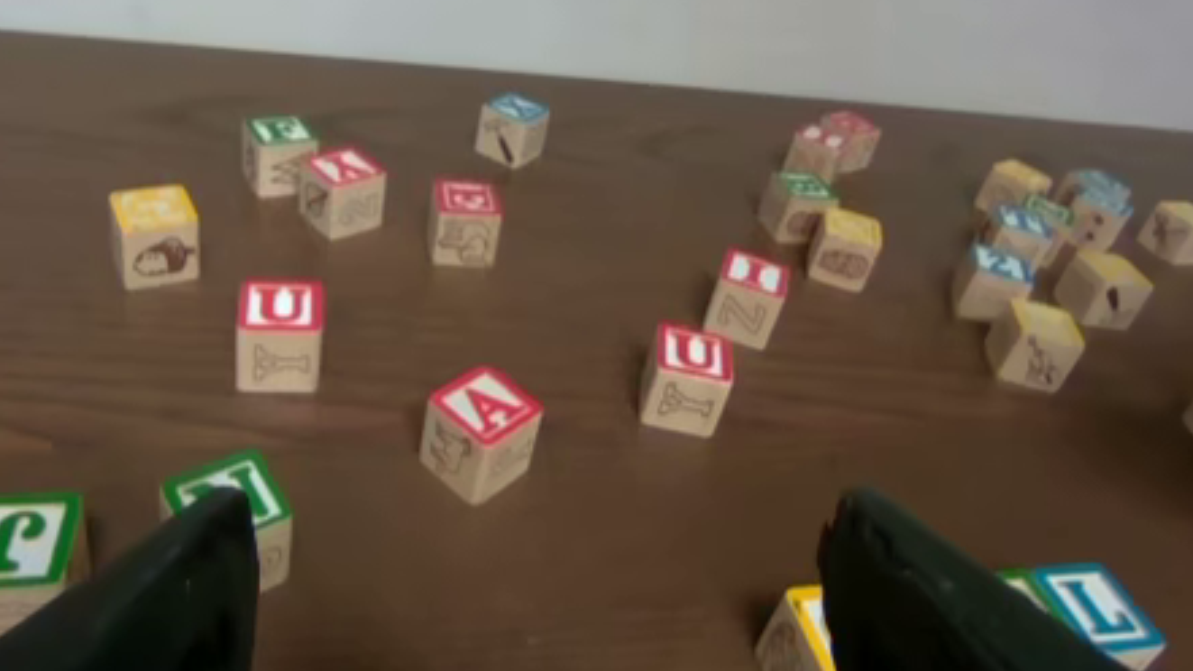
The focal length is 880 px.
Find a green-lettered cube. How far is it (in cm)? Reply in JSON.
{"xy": [14, 561], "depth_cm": 22.4}
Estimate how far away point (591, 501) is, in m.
0.31
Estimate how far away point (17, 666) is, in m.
0.06
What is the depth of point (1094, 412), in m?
0.41
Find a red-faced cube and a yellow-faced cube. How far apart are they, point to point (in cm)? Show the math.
Red-faced cube: at (482, 415), depth ≈ 29.9 cm
Yellow-faced cube: at (158, 258), depth ≈ 36.3 cm
Difference across the image ≈ 14.7 cm
Depth difference = 36.3 - 29.9 = 6.4 cm
Distance = √(difference across the image² + depth difference²) = √(14.7² + 6.4²) = 16.0 cm
